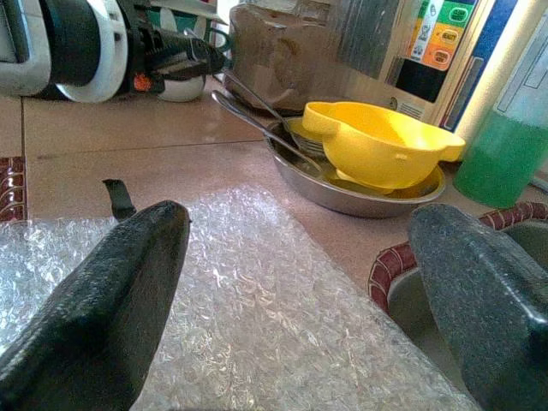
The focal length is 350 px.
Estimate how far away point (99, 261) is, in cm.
6.5
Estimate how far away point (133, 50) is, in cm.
19.9
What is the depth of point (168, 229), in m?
0.084
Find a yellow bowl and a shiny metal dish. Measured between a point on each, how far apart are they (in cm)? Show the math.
Yellow bowl: pixel (379, 147), depth ≈ 25.9 cm
Shiny metal dish: pixel (341, 196), depth ≈ 25.2 cm
Gap across the image ≈ 4.8 cm
Depth gap = 25.9 - 25.2 = 0.7 cm
Total distance = √(gap across the image² + depth gap²) = √(4.8² + 0.7²) = 4.9 cm
